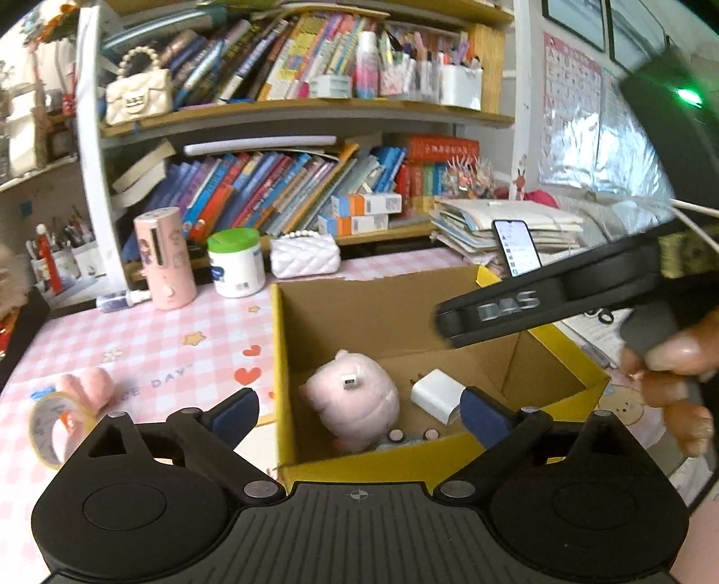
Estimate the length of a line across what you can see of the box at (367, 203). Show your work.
True size ≈ 15.7 cm
Endpoints: (331, 207), (402, 201)
Apparent size = √((402 - 331)² + (207 - 201)²) = 71 px
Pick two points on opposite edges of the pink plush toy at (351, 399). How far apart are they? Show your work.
True size ≈ 6.9 cm
Endpoints: (323, 423), (386, 372)
Apparent size = √((386 - 323)² + (423 - 372)²) = 81 px
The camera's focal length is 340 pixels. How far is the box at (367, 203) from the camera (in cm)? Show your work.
Distance = focal length · true size / apparent size = 340 · 15.7 / 71 = 75.2 cm
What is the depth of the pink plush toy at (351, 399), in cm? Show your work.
Distance = focal length · true size / apparent size = 340 · 6.9 / 81 = 29.0 cm
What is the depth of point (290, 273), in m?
0.596
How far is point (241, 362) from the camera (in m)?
0.407
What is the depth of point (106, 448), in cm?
6.8
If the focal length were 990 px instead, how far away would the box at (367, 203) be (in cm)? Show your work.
Distance = focal length · true size / apparent size = 990 · 15.7 / 71 = 218.9 cm
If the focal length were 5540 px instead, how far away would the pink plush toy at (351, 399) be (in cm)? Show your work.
Distance = focal length · true size / apparent size = 5540 · 6.9 / 81 = 471.9 cm
